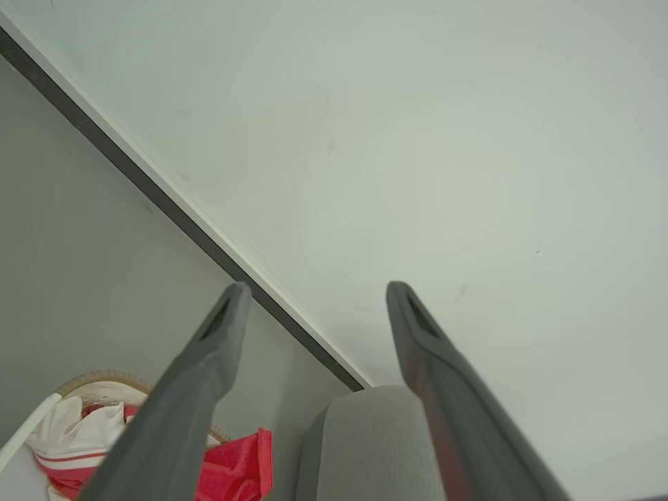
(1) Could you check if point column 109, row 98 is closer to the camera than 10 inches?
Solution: no
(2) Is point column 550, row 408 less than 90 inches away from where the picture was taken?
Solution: yes
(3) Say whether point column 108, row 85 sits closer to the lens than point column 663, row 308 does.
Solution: yes
